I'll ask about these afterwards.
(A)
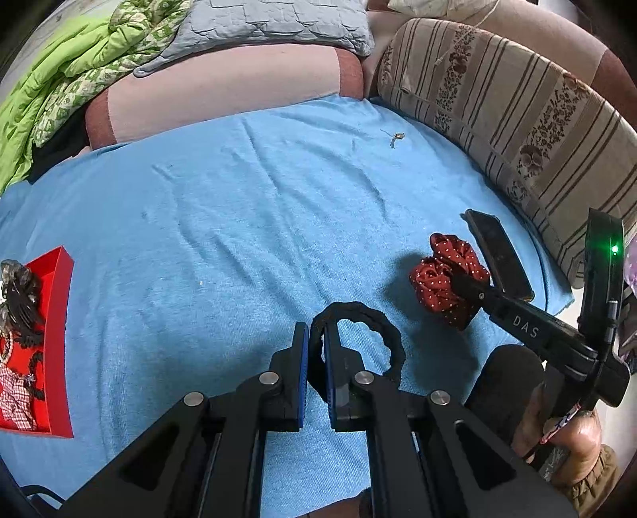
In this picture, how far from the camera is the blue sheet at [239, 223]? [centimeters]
The blue sheet at [239, 223] sits about 28.0 cm away.
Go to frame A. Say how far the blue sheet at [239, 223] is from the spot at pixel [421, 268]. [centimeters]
About 20.8 cm apart.
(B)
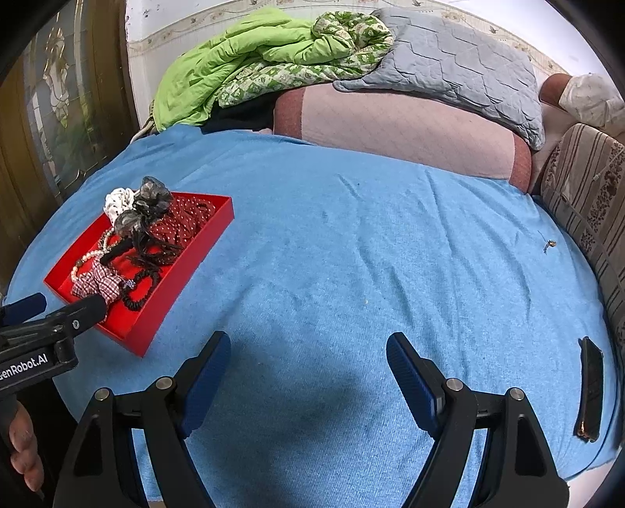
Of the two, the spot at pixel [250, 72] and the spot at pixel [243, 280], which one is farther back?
The spot at pixel [250, 72], by depth.
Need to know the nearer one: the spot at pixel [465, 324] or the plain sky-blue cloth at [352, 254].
Pretty sure it's the spot at pixel [465, 324].
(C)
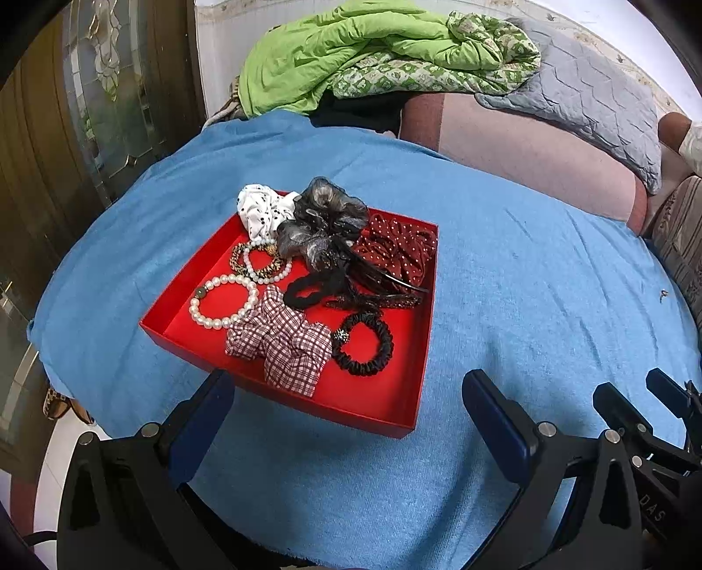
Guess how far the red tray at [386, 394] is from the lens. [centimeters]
It's 20.0 cm away.
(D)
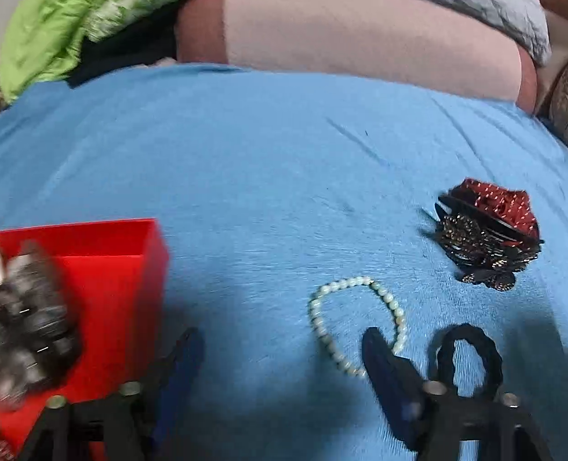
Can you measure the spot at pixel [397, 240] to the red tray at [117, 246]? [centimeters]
19.4 cm
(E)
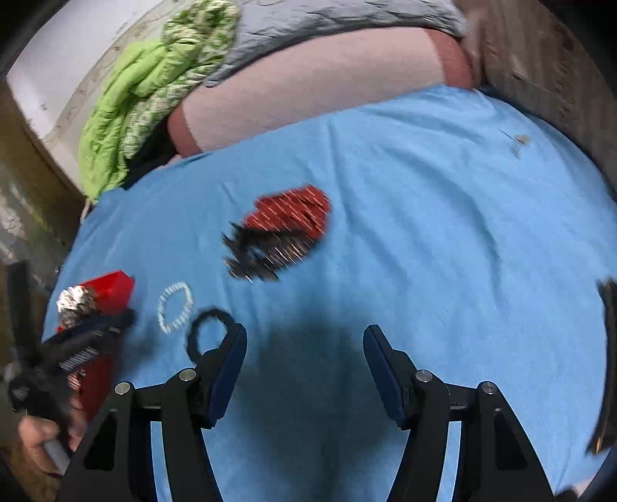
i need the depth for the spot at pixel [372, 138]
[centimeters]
30.6 cm from the camera.
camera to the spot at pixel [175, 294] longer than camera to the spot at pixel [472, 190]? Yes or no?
yes
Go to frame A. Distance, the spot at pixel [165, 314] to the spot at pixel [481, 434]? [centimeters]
Straight line: 24.9 cm.
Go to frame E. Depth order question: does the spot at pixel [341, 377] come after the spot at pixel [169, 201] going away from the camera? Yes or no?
no
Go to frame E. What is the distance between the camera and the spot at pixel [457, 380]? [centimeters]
It's roughly 12.0 cm from the lens.
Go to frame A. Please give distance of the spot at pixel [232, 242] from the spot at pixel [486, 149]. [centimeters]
Close to 52.2 cm.
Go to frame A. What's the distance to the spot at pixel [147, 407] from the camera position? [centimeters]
Its depth is about 14.6 cm.
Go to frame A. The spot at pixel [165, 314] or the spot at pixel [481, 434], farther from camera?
The spot at pixel [165, 314] is further.
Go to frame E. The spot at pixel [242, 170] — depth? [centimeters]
37.3 cm or so.
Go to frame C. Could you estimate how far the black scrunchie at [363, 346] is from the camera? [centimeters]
Approximately 22.7 cm.
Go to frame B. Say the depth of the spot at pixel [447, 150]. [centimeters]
50.4 cm from the camera.
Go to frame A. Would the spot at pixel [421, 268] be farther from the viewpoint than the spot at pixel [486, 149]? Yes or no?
no
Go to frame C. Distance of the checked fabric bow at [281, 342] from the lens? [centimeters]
Maybe 19.0 cm.
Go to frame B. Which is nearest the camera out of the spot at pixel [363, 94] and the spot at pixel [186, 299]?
I'd say the spot at pixel [186, 299].
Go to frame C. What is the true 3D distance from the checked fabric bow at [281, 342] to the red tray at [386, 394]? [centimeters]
Straight line: 9.1 cm.
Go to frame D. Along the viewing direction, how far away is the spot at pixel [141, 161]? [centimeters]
23.7 cm from the camera.
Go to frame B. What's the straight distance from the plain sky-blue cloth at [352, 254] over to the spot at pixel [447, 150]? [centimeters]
Just about 48.6 cm.
